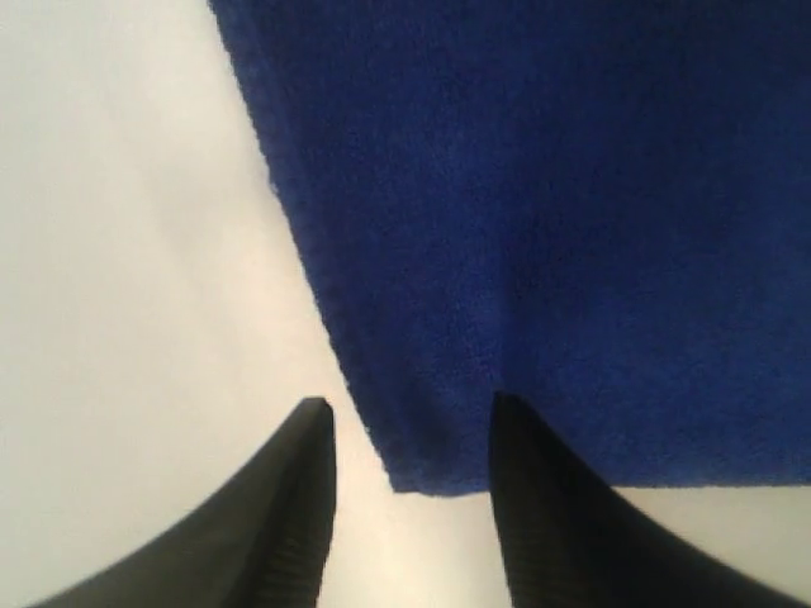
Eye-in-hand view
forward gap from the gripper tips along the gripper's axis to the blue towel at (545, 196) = 0.7 in
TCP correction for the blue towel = 1.0 in to the right, then 1.7 in up
